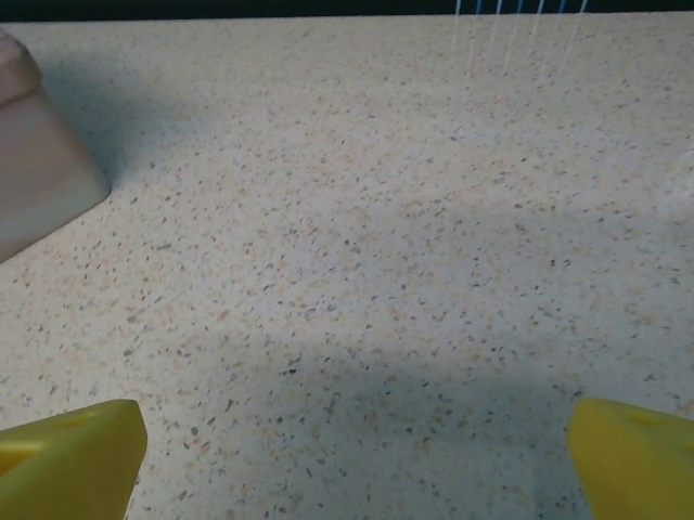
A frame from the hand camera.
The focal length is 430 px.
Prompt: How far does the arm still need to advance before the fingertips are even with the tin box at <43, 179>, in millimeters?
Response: 147

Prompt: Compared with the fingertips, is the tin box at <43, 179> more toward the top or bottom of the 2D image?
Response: top

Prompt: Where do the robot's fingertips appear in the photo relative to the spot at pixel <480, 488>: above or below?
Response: above

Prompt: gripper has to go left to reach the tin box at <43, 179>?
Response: yes

